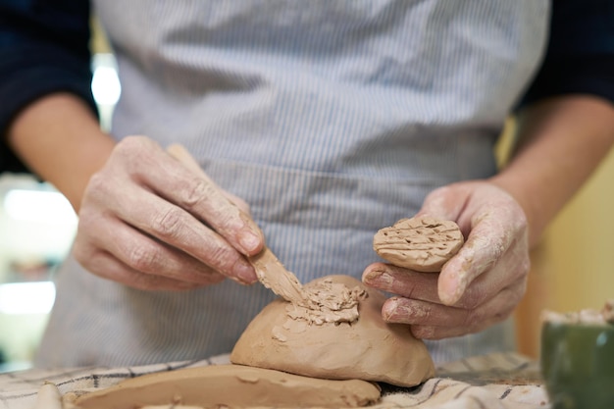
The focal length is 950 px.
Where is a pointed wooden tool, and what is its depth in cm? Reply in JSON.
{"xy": [261, 259], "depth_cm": 65.2}
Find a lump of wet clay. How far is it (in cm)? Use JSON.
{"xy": [334, 336], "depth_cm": 61.0}
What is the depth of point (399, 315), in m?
0.615
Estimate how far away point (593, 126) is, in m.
0.818
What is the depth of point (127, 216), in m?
0.660
